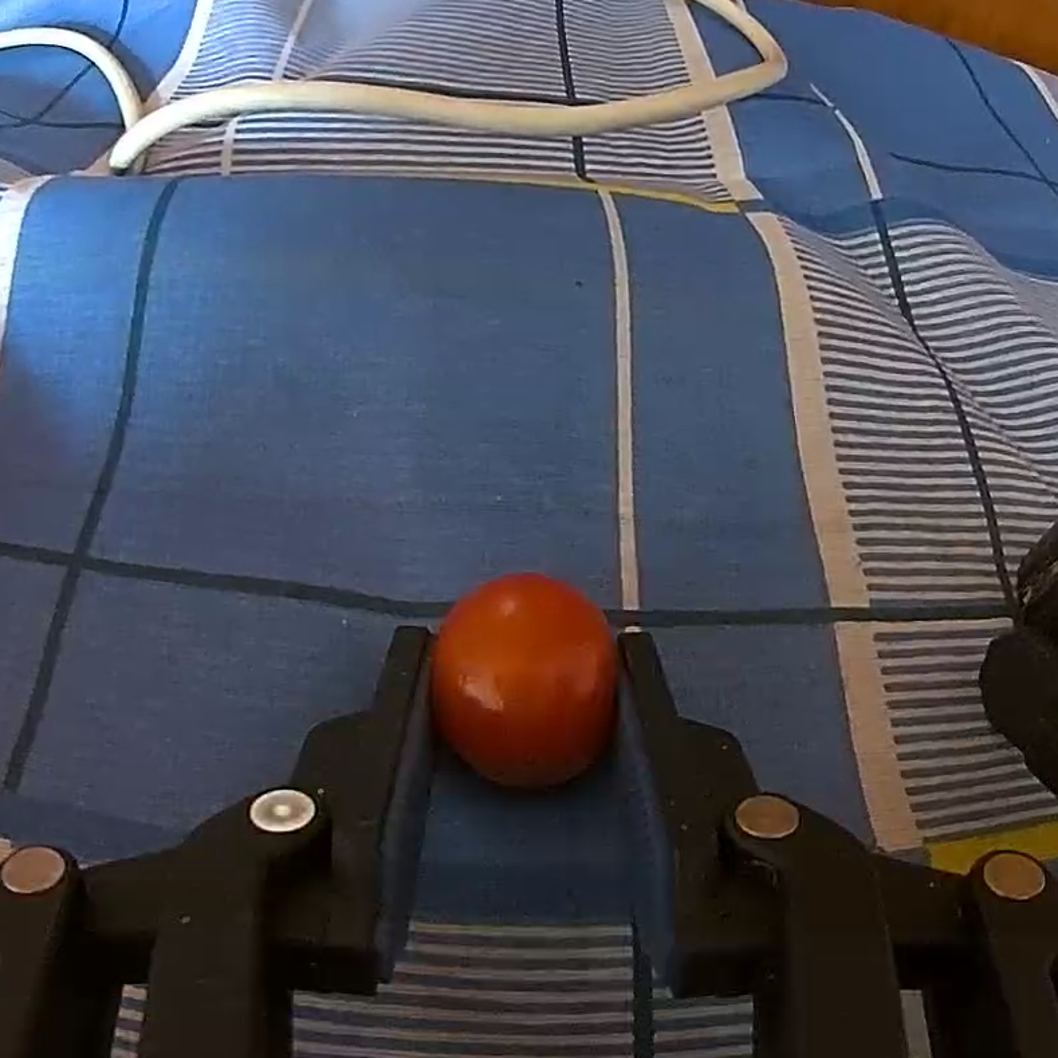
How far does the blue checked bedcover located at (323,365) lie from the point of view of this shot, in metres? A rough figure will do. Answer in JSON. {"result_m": 0.15}
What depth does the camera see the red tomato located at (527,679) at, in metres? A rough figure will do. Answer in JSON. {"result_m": 0.10}
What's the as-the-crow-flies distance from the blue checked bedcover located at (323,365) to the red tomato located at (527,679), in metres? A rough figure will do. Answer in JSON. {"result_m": 0.08}
